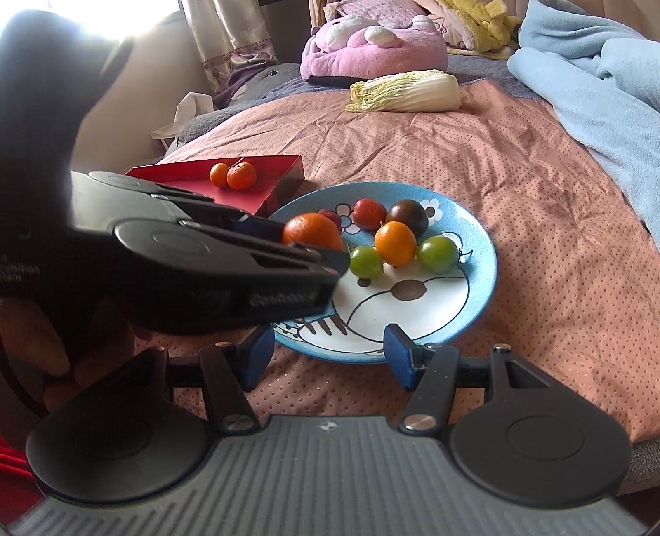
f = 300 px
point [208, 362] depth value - 8 cm
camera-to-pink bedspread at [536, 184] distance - 28 cm
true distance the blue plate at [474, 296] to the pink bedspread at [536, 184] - 19 cm
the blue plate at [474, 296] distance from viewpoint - 20 cm
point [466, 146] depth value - 36 cm
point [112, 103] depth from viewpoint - 100 cm
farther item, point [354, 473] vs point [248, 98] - point [248, 98]
